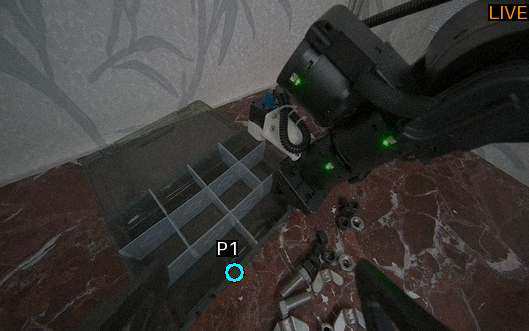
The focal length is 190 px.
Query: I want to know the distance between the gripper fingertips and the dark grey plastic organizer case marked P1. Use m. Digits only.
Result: 0.186
